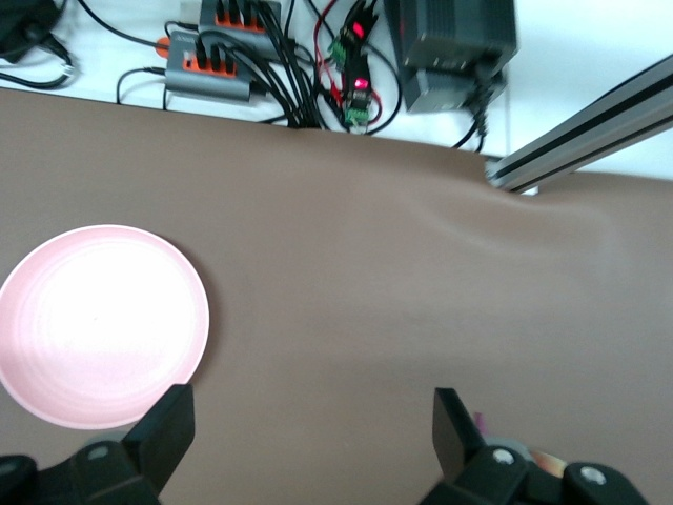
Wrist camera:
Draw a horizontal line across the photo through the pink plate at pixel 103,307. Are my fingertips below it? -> Yes.
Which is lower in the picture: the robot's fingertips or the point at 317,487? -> The point at 317,487.
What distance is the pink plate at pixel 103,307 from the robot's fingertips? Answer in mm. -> 345 millimetres.
